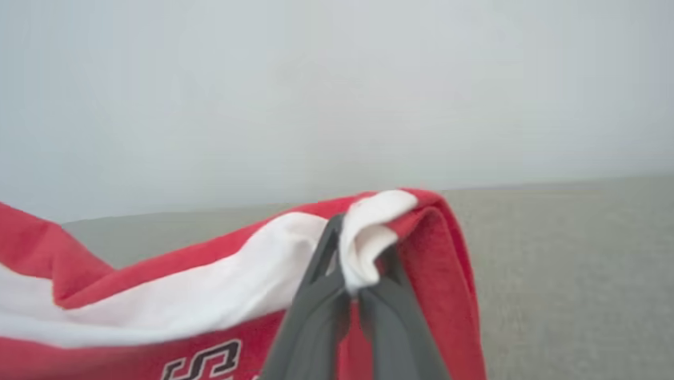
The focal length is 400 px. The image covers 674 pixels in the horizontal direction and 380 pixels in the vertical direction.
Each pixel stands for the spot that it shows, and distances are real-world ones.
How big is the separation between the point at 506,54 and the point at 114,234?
51.2cm

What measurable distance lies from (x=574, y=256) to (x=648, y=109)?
28.7 centimetres

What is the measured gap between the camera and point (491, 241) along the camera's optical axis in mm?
311

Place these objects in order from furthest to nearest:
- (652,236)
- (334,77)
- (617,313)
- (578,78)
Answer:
(334,77), (578,78), (652,236), (617,313)

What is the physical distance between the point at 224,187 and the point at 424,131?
1.121ft

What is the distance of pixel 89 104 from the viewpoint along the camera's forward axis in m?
0.653

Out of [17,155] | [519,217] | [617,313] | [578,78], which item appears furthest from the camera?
[17,155]

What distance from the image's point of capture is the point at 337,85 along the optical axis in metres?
0.523

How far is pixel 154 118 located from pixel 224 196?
162 millimetres

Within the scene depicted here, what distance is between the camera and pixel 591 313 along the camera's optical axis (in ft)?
0.750

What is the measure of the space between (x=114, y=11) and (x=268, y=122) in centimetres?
26.1

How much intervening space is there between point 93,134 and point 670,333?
0.782 meters

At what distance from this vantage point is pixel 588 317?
227 mm

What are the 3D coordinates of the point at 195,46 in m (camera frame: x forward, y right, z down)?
(0.551, -0.194, -0.197)

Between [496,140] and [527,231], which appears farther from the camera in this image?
[496,140]

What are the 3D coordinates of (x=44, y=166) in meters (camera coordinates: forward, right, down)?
(0.757, -0.541, -0.044)

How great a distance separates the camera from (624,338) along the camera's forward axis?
210mm

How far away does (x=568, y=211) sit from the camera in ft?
1.076

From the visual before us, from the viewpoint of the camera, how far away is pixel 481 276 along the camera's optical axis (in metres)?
0.276

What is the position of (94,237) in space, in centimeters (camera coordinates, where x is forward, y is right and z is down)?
(49.2, -29.0, 5.7)

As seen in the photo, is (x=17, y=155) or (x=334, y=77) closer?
(x=334, y=77)

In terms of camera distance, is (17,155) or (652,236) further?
(17,155)

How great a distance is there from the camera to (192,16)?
0.531 metres
